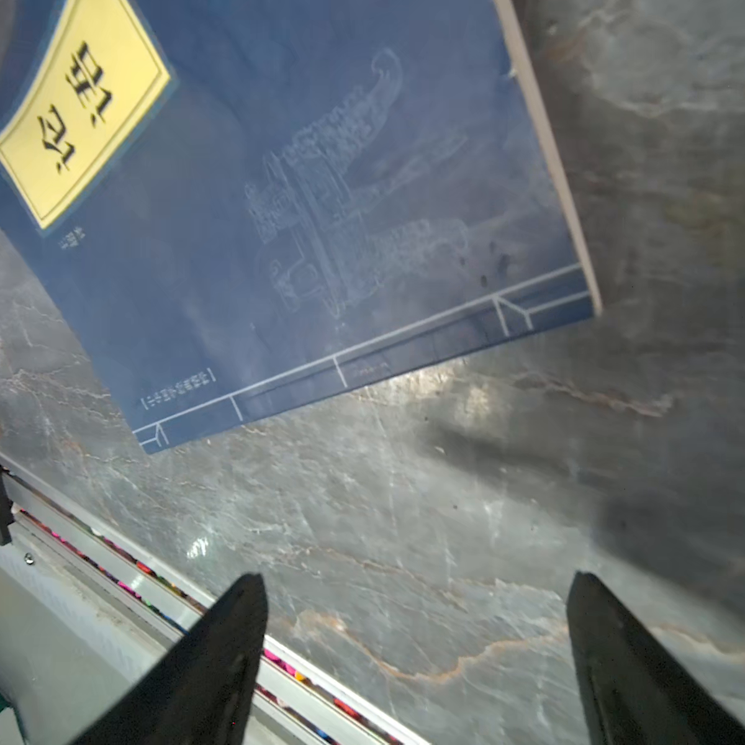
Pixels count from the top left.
The sideways direction that takes the gripper away from the blue board at <316, 231> is right.
the on-screen vertical direction for getting the yellow label to the blue board at <316, 231> is down
From the camera's view, the yellow label is located, with respect to the hand, on the left.
